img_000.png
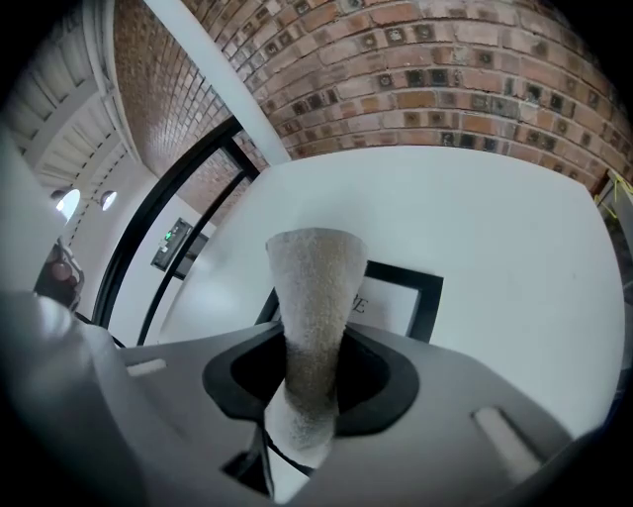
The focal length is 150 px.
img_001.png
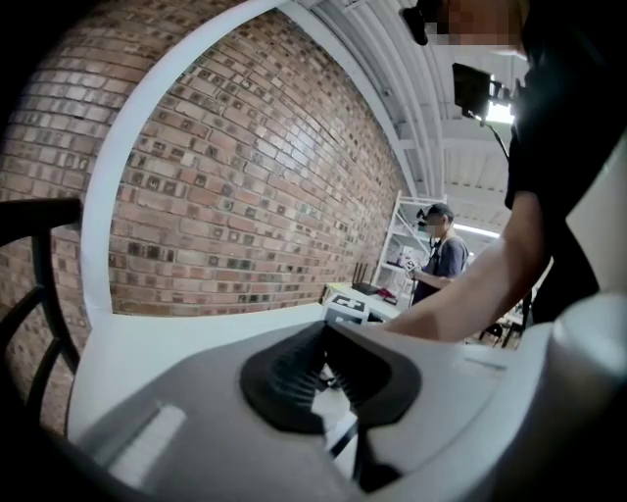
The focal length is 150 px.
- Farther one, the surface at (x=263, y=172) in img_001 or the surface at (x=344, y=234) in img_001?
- The surface at (x=344, y=234) in img_001, I'd say.
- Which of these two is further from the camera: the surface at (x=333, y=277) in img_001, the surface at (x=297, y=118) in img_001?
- The surface at (x=333, y=277) in img_001 sits farther back.
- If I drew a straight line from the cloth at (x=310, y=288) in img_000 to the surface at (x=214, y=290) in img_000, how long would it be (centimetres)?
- About 23.8 cm apart.
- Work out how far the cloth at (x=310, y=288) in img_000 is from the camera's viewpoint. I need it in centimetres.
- I'd estimate 7.6 cm.
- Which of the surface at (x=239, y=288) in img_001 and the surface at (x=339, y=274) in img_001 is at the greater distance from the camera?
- The surface at (x=339, y=274) in img_001 is further.
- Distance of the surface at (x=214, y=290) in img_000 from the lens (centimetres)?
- Looks like 22.6 cm.
